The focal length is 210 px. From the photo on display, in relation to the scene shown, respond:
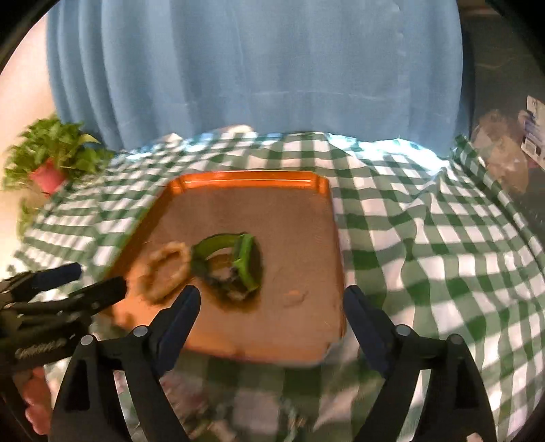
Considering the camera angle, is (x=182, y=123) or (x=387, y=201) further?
(x=182, y=123)

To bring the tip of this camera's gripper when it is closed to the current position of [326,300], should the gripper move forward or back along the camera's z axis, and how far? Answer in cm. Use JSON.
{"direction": "forward", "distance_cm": 3.6}

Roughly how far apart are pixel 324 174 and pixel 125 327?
0.329 m

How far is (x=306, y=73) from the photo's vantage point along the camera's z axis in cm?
30.2

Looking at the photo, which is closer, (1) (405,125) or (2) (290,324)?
(2) (290,324)

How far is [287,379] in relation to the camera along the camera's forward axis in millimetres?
121

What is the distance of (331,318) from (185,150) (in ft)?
1.565

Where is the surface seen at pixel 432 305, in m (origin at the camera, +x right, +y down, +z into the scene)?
(0.148, 0.068, 0.141)

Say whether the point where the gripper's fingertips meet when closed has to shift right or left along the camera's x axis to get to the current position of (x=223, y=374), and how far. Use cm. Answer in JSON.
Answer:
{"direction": "left", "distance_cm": 3.7}

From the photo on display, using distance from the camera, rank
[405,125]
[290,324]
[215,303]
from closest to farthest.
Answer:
[290,324] → [215,303] → [405,125]

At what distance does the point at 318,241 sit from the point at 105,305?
7.92 inches

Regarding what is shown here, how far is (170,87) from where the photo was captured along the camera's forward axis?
376 mm

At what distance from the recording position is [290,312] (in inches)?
6.33

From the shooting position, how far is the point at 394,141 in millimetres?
359

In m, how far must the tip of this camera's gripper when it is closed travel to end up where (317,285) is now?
0.064

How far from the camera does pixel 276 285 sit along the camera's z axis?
18.2cm

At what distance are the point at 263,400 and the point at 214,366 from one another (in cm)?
4.5

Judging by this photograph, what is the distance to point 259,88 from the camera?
338 mm

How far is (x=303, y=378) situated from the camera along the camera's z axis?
12.0cm

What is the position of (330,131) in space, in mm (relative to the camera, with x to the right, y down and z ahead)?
(119, -201, 376)

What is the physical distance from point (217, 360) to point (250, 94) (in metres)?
0.445

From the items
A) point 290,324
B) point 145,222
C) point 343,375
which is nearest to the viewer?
point 343,375

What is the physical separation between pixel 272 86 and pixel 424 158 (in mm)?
360

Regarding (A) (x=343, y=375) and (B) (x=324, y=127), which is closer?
(A) (x=343, y=375)

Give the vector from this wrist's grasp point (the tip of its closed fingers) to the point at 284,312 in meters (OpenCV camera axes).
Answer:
(0.010, 0.030, 0.032)

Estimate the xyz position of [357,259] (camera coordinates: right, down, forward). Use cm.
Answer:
(8.5, 2.8, 19.3)

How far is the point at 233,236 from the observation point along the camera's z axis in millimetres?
195
